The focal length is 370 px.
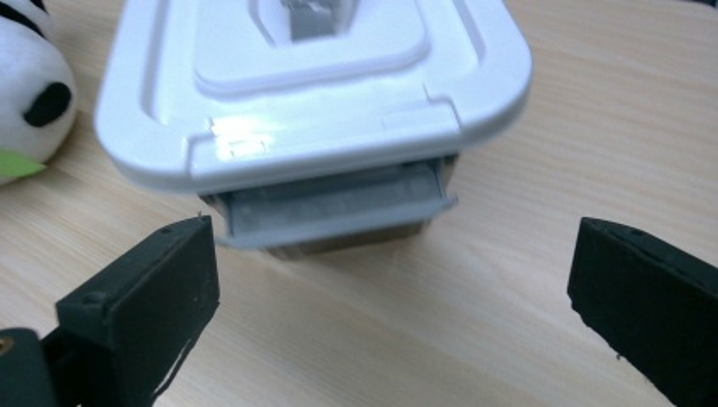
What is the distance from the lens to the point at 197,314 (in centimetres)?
7.7

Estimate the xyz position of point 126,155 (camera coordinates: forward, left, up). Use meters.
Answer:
(0.142, 0.090, 0.019)

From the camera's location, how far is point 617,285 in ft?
0.24

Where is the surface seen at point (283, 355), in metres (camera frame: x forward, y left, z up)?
(0.216, 0.044, -0.089)

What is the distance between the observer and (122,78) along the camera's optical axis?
16.5 cm

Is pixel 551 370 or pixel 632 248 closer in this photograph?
pixel 632 248

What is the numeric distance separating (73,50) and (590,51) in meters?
0.52

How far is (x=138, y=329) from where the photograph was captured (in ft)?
0.19

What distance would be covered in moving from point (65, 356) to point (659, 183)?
322mm

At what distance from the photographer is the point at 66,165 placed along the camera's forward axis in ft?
1.00

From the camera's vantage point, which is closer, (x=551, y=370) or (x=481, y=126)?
(x=481, y=126)

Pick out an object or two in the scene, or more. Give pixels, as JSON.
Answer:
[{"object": "lid", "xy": [314, 80]}]

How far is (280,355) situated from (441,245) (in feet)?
0.40

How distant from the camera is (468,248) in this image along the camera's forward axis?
24.2 cm

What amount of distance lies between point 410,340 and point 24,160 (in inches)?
12.16

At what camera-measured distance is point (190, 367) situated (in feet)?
0.71

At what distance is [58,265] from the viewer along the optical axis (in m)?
0.26

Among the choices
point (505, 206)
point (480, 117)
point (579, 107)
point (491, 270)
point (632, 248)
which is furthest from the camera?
point (579, 107)
